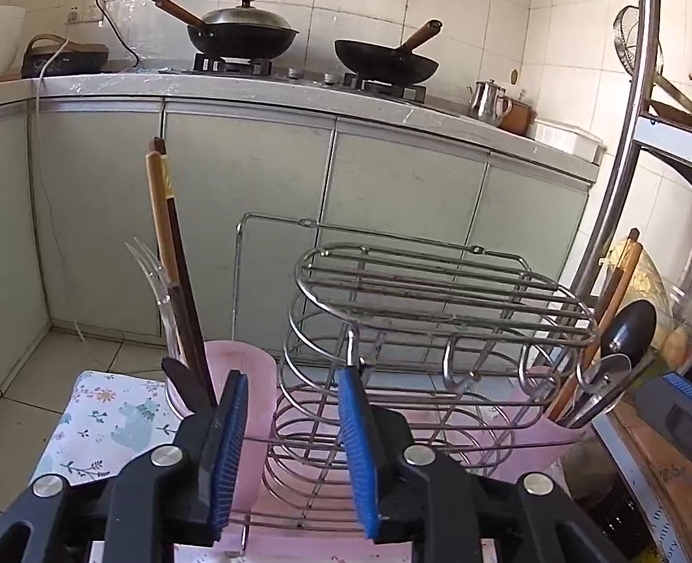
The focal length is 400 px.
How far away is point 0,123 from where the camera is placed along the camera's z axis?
0.58m

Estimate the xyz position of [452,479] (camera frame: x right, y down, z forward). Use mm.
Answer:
(23, 41, 74)

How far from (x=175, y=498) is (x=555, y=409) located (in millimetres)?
262

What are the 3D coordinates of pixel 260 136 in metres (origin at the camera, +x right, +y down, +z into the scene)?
(-0.182, -0.320, 0.829)

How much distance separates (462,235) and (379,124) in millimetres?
359

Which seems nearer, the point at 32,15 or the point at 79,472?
the point at 79,472

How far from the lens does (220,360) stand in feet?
0.69

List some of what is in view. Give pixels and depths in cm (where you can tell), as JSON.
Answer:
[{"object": "pink plastic cup", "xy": [260, 412], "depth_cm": 18.8}, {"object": "chrome wire dish rack", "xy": [411, 343]}, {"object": "clear plastic fork", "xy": [155, 272]}, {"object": "black spoon", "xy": [632, 334], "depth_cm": 21.7}]

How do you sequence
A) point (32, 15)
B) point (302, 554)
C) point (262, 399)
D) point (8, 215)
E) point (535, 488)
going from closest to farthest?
point (535, 488) → point (262, 399) → point (302, 554) → point (8, 215) → point (32, 15)

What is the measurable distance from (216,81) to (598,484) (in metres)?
1.02

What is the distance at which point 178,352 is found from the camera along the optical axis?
188 millimetres

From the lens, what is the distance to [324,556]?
10.29 inches

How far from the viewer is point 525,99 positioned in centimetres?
124.8

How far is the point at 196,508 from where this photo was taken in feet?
0.21

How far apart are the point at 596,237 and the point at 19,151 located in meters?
1.20

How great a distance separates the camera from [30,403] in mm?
751

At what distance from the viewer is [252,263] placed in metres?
0.98
